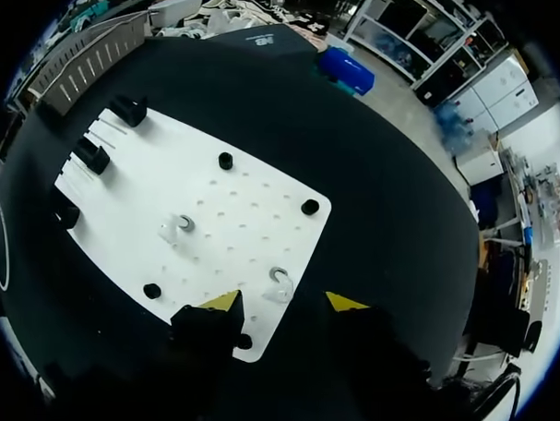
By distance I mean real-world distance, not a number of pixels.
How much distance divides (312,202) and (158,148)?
150 millimetres

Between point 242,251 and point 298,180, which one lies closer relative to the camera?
point 242,251

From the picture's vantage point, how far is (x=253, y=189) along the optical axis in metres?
0.160

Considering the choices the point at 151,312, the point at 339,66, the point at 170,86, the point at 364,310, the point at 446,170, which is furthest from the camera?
the point at 446,170

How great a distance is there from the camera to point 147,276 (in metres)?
0.123

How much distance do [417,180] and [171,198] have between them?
0.300 metres

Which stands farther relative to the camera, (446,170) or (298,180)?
(446,170)

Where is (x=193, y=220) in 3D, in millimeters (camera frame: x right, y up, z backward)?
(-69, -7, -143)

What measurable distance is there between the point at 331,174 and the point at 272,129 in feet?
0.248

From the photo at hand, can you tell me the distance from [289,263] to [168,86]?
25.2 centimetres

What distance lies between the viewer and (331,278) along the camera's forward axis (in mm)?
162

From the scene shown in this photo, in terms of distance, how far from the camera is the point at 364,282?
6.60 inches

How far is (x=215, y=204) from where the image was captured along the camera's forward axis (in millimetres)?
150

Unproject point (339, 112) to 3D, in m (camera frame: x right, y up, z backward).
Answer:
(0.077, 0.129, -0.222)

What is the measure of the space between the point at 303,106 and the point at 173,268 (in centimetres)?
21.7

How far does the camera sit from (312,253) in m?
0.163

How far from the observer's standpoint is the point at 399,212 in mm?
201

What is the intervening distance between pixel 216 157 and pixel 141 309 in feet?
0.490

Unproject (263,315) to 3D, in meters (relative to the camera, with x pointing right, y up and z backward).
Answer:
(-0.013, -0.081, -0.136)

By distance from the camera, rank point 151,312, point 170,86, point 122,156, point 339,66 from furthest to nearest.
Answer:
point 339,66 > point 170,86 > point 122,156 > point 151,312

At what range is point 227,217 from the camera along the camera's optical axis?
0.491 feet

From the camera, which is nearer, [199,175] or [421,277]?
[199,175]

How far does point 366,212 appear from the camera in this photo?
0.618 ft
